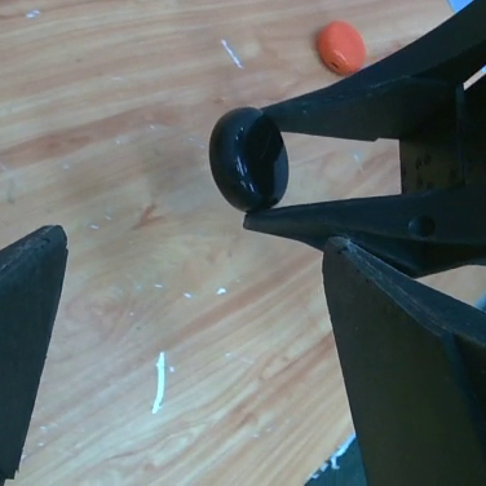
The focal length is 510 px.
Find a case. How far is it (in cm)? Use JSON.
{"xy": [250, 159], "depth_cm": 21.7}
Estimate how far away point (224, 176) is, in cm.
21.5
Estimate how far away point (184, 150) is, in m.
0.354
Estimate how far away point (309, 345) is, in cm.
36.3
